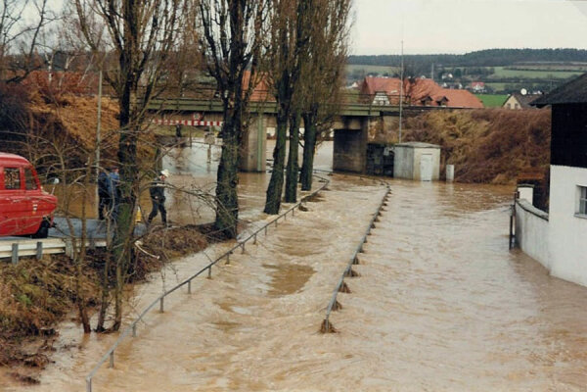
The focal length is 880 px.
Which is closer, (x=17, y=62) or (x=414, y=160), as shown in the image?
(x=17, y=62)

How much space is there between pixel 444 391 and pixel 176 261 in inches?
428

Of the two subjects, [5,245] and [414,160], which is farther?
[414,160]

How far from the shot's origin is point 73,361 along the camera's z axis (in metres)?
13.6

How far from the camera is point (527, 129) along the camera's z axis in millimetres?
63000

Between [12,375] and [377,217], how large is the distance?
2508cm

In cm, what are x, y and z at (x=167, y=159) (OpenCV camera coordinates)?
(-946, -276, 6594)

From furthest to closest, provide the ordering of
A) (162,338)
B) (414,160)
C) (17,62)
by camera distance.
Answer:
(414,160), (17,62), (162,338)

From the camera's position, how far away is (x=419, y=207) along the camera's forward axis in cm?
4341

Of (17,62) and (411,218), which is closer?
(411,218)

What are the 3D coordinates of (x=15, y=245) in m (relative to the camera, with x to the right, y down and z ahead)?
(-5.16, 0.92, 16.25)

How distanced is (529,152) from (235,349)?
50125 mm

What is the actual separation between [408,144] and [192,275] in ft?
144

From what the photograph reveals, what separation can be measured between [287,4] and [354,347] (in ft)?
61.2

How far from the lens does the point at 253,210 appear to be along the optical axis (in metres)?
36.9

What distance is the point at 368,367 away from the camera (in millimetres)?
14289

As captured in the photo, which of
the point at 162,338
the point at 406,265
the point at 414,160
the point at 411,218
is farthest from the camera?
the point at 414,160

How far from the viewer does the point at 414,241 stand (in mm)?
30688

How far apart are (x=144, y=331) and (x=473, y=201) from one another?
113 ft

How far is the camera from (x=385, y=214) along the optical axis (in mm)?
38844

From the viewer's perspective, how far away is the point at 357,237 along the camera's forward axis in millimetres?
30531

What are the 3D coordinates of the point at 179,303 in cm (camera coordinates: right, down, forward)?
(-237, 223, 1822)

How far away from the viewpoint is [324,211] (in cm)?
3838
